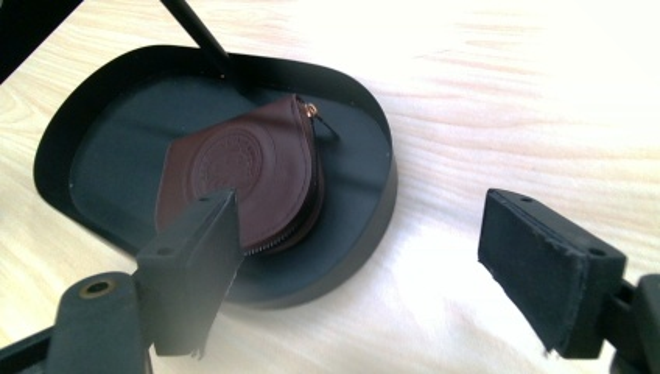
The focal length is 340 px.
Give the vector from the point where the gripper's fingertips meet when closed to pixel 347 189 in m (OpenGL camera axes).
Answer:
(0.002, 0.005, -0.091)

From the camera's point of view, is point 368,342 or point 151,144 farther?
point 151,144

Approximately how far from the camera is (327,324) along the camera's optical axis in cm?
17.4

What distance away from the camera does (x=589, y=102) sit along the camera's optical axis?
0.19 meters

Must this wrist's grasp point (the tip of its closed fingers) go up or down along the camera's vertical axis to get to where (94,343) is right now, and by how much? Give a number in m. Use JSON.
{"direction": "down", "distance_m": 0.017}

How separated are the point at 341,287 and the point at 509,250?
0.11 metres

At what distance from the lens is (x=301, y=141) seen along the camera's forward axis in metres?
0.18

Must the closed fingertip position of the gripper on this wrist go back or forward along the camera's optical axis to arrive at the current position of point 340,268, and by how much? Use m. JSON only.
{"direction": "forward", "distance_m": 0.050}

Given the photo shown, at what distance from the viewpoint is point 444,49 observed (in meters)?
0.23

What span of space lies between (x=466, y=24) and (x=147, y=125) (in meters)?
0.27

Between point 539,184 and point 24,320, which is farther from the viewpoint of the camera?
point 24,320

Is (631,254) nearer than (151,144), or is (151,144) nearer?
(631,254)

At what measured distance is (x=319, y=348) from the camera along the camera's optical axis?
0.559 ft

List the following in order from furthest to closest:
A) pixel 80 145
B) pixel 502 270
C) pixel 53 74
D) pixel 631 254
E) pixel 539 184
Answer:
pixel 53 74 > pixel 80 145 > pixel 539 184 > pixel 631 254 > pixel 502 270

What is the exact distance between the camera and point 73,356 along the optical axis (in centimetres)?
4.8

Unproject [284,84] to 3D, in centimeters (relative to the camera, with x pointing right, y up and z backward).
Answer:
(-3.4, 7.6, -25.3)

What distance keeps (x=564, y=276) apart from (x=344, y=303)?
0.12 meters

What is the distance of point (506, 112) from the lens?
19.9cm

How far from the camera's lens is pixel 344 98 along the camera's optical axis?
0.23 meters

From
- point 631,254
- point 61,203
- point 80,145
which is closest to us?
point 631,254

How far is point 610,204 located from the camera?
0.531 ft

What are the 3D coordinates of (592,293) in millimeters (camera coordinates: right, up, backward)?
(51, -21, -66)

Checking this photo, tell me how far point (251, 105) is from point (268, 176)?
3.86 inches

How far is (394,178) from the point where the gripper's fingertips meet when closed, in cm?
7.2

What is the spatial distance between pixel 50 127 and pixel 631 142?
404 millimetres

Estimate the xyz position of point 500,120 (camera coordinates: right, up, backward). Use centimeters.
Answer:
(10.0, 3.9, -19.8)
